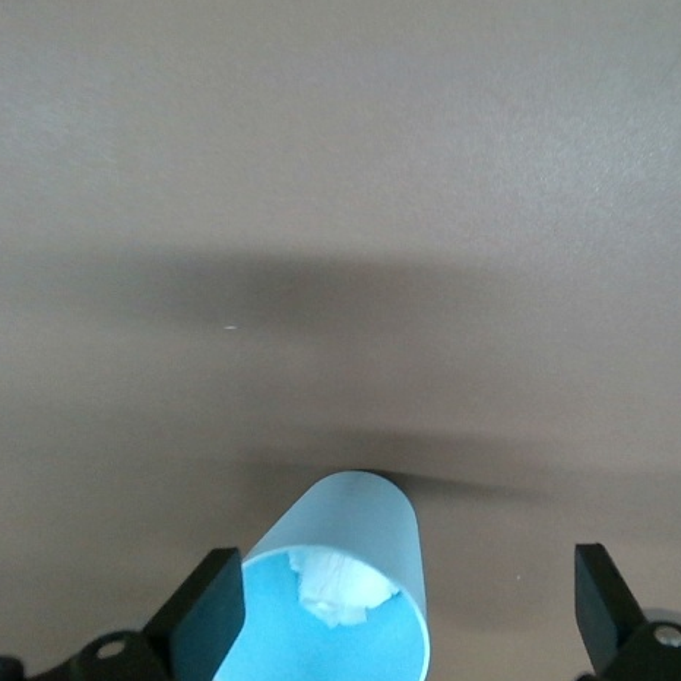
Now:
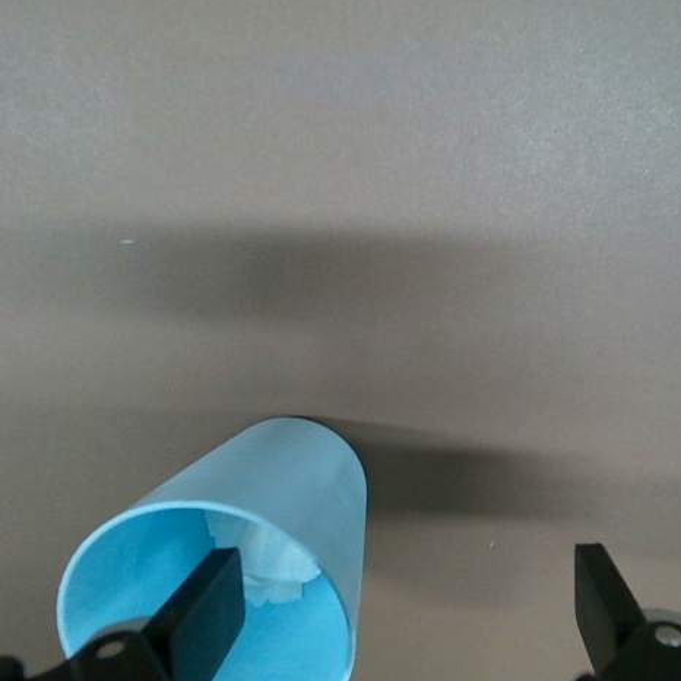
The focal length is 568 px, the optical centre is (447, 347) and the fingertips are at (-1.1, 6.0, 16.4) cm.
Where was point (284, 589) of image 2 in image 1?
[351, 613]
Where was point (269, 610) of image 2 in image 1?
[342, 631]
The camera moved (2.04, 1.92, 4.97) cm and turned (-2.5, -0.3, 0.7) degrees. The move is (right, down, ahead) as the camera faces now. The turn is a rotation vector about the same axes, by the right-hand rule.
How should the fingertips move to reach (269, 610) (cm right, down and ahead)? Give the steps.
Same point in image 1: (342, 631)
Lens distortion: small
Corrected for the turn = (342, 631) rotated by (2.5, 0.3, -0.7) degrees = (350, 602)
Disparity in x = 350 − 269 = 81 px
Pixels from centre = 350 − 447 = -97 px
Depth = (focal length × move right − pixels from centre × move ahead) / disparity = (568 × 2.04 − (-97) × 4.97) / 81 = (1158.72 − (-482.09)) / 81 = 1640.81 / 81 = 20.3 cm
Right of the camera ≈ -6.4 cm
Down from the camera ≈ 9.5 cm
Offset = (right, down, depth) − fingertips = (-6.4, 9.5, 20.3) − (-1.1, 6.0, 16.4) = (-5.3, 3.5, 3.9) cm
Between the fingers? no
